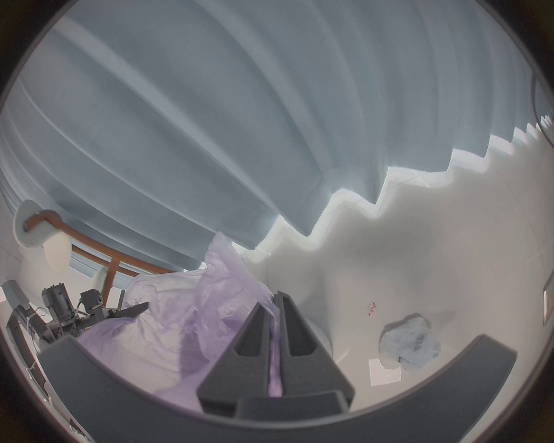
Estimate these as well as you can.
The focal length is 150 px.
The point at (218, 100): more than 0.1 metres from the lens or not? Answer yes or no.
Yes
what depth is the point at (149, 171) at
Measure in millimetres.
Close to 248 millimetres.
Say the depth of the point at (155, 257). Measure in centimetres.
Close to 49.1 centimetres.
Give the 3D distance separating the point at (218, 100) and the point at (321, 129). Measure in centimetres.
They're about 19.2 centimetres apart.
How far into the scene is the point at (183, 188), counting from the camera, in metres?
0.307 metres.
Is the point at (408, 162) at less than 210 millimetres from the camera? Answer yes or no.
No
